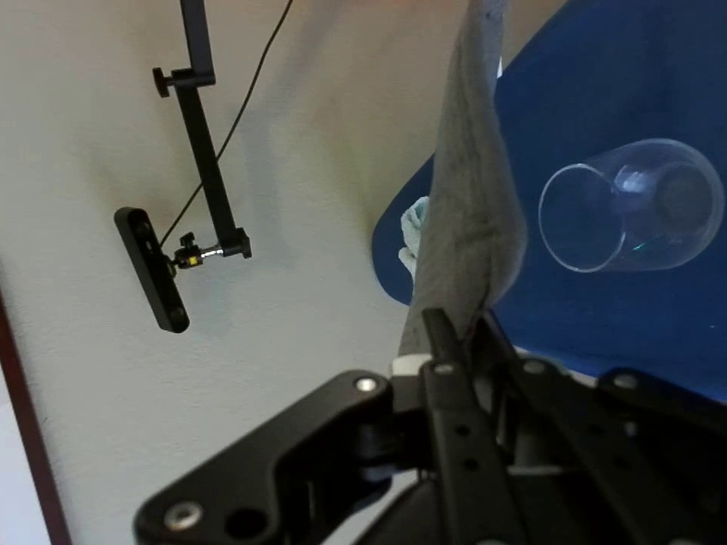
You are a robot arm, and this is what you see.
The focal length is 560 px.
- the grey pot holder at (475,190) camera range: 18.0cm
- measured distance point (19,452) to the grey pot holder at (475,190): 76.8cm
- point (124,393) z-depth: 78.0cm
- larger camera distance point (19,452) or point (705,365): Point (19,452)
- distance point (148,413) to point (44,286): 22.6cm
